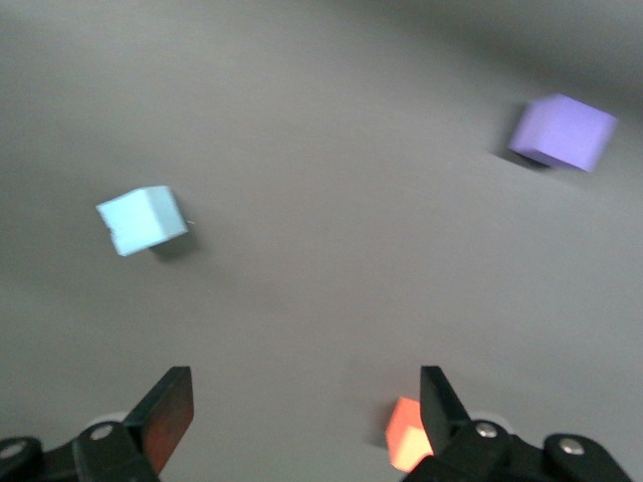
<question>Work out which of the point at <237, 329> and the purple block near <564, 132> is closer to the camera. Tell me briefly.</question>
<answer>Should be the purple block near <564, 132>.</answer>
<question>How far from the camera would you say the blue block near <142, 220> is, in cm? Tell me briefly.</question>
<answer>Roughly 43.2 cm.</answer>
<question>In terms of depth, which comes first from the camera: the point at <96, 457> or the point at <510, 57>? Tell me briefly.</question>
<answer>Closer: the point at <96, 457></answer>
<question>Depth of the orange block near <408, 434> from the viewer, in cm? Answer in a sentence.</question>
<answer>The depth is 47.8 cm.</answer>
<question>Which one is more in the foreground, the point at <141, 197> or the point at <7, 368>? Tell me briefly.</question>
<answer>the point at <141, 197></answer>
